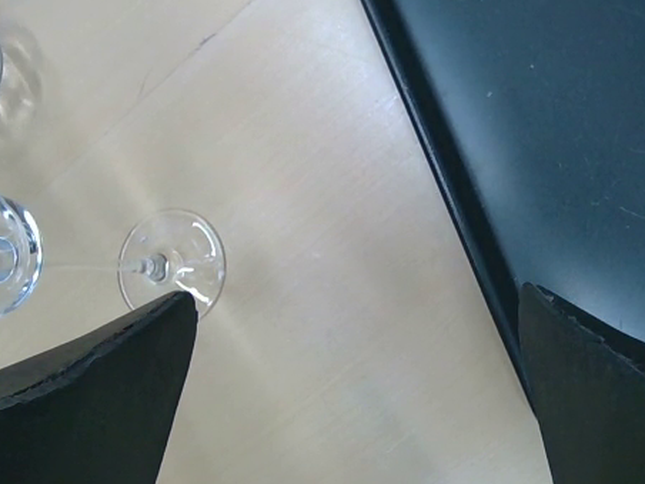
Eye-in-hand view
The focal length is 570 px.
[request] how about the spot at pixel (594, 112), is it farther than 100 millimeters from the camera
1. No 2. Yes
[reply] 2
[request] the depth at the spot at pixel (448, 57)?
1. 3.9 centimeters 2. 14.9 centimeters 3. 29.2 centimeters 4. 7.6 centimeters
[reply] 3
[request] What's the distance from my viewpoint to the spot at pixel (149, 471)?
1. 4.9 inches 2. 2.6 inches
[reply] 1
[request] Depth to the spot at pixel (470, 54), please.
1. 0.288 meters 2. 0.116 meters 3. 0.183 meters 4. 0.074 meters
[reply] 1
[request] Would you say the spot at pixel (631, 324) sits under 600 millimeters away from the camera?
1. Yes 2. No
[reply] 1
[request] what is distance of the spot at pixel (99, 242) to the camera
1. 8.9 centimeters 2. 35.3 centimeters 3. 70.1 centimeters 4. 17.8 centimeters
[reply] 2
